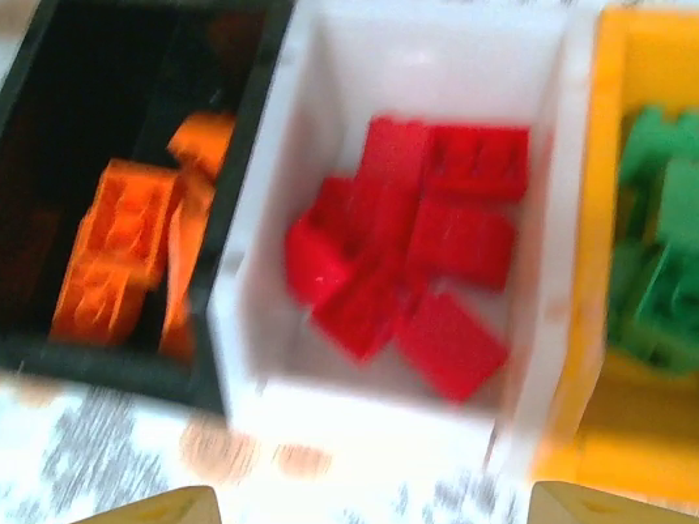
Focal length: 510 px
> In photo terms, if a rope tied to the black bin seen at (107, 77) is pulled rightwards, does the black bin seen at (107, 77) move toward the centre or away from the centre?
toward the centre
> Which direction, left or right, would you tug the black bin seen at (107, 77) to get it farther from the middle of the image?
left
> If the camera image were accidentally flipped horizontally once, which side of the gripper would the small orange plastic brick seen at (200, 143) be on, right or left?
right
> Compared with panning left, does panning the camera right carry less or more chance of the small orange plastic brick seen at (200, 143) blocking the middle of the view?
less
